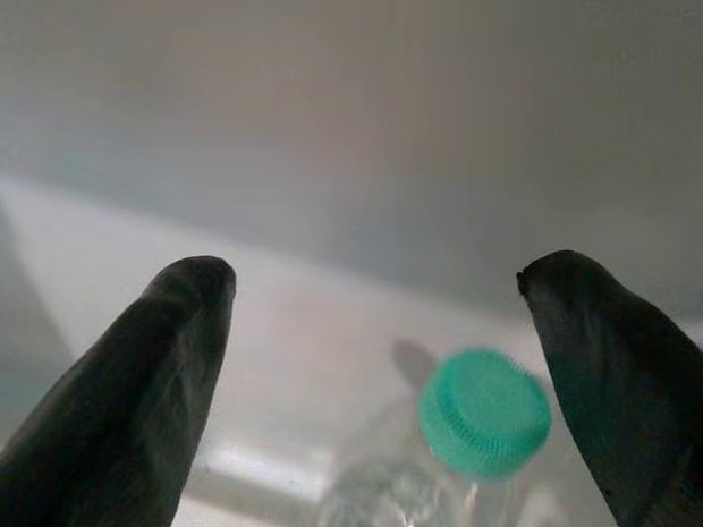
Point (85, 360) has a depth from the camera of 6.3 centimeters.
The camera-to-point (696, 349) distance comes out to 6.5 centimeters.
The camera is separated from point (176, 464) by 7.1 centimeters.
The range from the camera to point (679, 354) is 6.3 centimeters.
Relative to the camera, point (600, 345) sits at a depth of 7.2 centimeters.
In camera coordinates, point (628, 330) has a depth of 6.9 centimeters.
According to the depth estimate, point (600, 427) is 7.4 centimeters from the camera.
